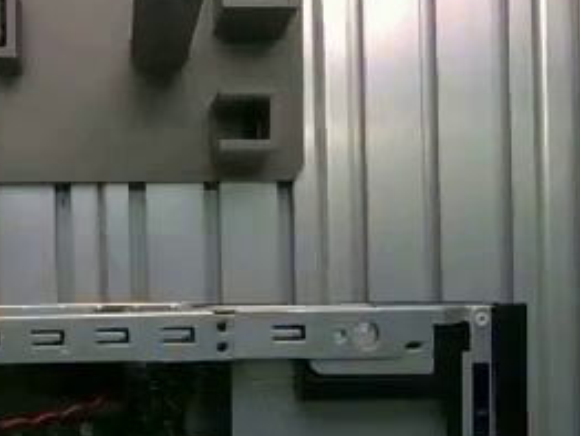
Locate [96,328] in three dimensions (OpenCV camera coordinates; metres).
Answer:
(-0.065, 0.037, 0.288)

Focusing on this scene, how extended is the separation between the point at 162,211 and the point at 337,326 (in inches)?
7.47

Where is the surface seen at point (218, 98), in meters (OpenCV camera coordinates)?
(-0.037, -0.059, 0.446)

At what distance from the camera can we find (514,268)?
1.651 ft

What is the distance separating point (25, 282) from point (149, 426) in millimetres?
101

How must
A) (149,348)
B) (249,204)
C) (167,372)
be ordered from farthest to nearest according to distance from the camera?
1. (249,204)
2. (167,372)
3. (149,348)

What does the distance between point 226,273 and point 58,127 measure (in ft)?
0.389

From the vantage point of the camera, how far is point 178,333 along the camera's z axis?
0.963ft

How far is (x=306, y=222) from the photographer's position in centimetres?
48.4

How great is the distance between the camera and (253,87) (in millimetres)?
438

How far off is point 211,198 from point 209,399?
0.111 metres

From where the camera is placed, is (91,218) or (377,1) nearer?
(91,218)

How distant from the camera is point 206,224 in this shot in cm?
47.9

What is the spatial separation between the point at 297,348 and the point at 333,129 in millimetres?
213

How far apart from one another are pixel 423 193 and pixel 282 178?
7.9cm

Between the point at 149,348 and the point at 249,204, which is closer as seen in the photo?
the point at 149,348

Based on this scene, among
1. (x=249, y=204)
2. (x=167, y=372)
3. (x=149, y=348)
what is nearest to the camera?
(x=149, y=348)

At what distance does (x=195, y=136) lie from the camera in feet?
1.547

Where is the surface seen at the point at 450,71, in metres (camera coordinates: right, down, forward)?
(0.085, -0.078, 0.507)

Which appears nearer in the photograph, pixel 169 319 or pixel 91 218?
pixel 169 319

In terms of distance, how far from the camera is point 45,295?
452mm

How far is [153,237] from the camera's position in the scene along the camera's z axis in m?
0.467

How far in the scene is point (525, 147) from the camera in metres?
0.510
